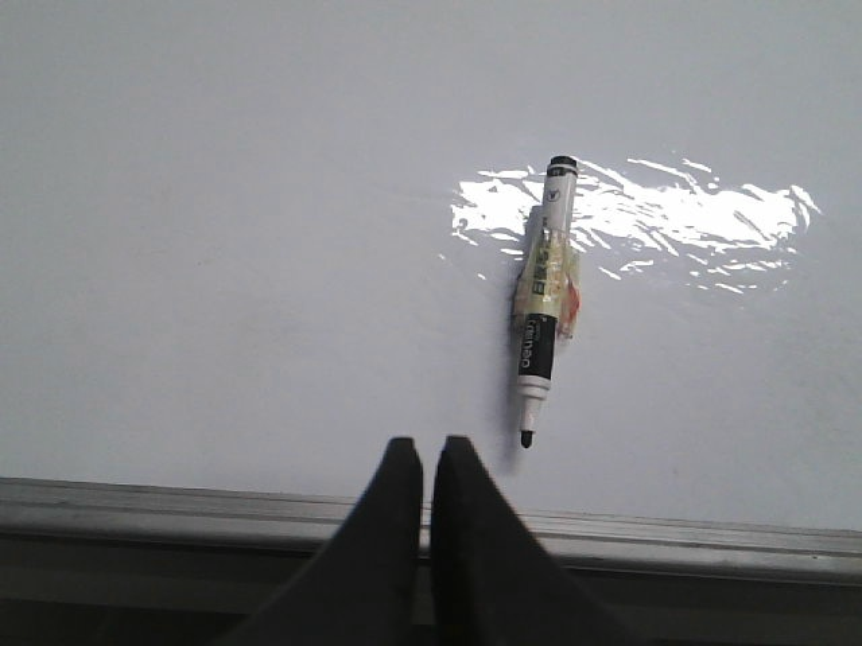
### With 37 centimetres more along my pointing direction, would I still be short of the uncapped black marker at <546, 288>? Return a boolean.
false

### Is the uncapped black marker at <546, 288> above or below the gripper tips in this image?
above

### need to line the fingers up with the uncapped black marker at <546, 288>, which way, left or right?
right

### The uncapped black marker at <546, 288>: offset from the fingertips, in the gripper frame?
5.3 centimetres to the right, then 2.8 centimetres down, then 17.7 centimetres forward

